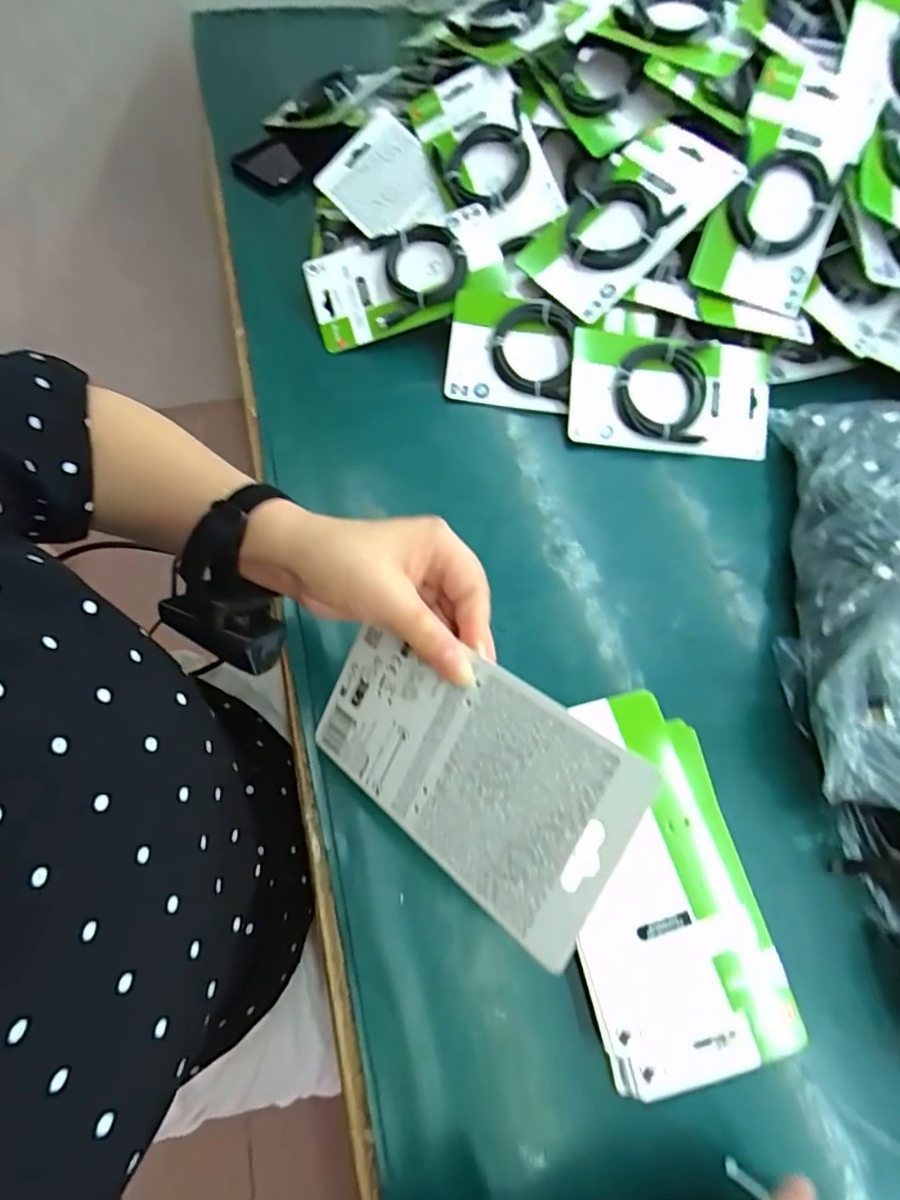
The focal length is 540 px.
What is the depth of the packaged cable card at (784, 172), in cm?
47.4
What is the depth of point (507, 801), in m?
0.27
